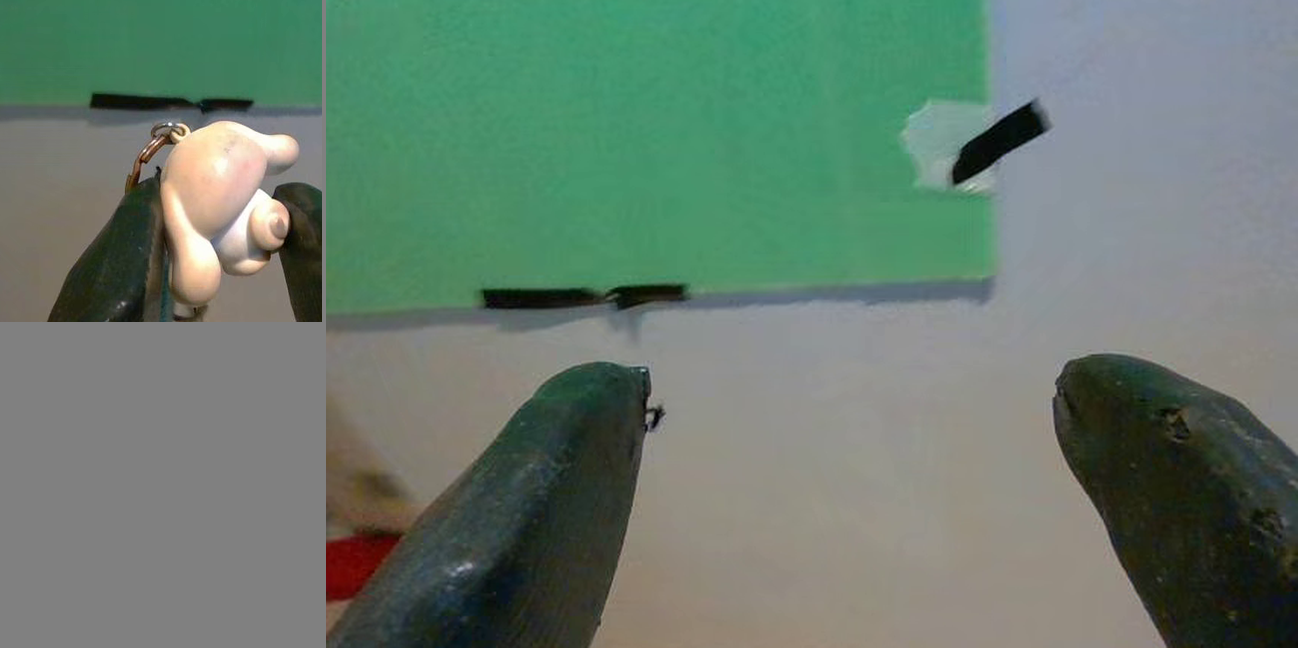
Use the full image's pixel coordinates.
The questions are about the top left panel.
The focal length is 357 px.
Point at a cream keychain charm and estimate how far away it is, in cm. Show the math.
Position in the image: (219, 203)
Edges: (194, 304), (218, 122)
Span in the image = sqrt((218 - 194)^2 + (304 - 122)^2) = 184 px
Real span: about 4.4 cm
Depth = focal length * real span / span in the image = 357 * 4.4 / 184 = 8.5 cm
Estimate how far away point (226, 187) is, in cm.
8.0
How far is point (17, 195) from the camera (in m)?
0.424
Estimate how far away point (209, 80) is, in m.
0.351
